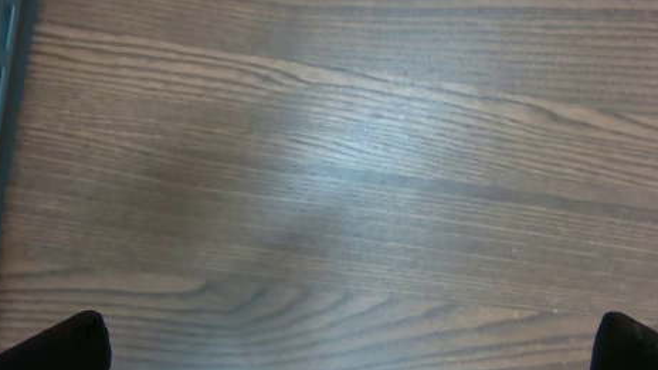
Prompt: Is the spot at pixel [501, 275] in excess of 9 inches from the lens?
[A] No
[B] Yes
Response: B

Prompt: Camera-to-spot at pixel [152, 90] range?
[A] 12.7 inches
[B] 29.5 inches
[C] 19.4 inches
Response: A

Prompt: What's the distance between the spot at pixel [292, 63] and the spot at pixel [128, 63]?
[A] 0.4 inches
[B] 4.5 inches
[C] 0.9 inches
[D] 2.1 inches
Response: B

Prompt: Using depth, how far is the spot at pixel [501, 275] from the spot at pixel [196, 166]?
[A] 9.5 inches
[B] 33.2 inches
[C] 62.0 inches
[D] 17.7 inches
Response: A

Prompt: Tell me how far into the scene the spot at pixel [196, 166] sits, measured from the camera.
[A] 6.5 inches
[B] 12.9 inches
[C] 3.3 inches
Response: B

Prompt: Give me the direct distance from the spot at pixel [253, 271] to the spot at pixel [402, 34].
[A] 8.0 inches
[B] 4.3 inches
Response: A

Prompt: The spot at pixel [292, 63] is how far from the camera?
[A] 6.8 inches
[B] 13.0 inches
[C] 3.5 inches
Response: B

Prompt: Need depth of the spot at pixel [402, 34] from the camera.
[A] 13.3 inches
[B] 99.6 inches
[C] 50.9 inches
[D] 26.0 inches
Response: A

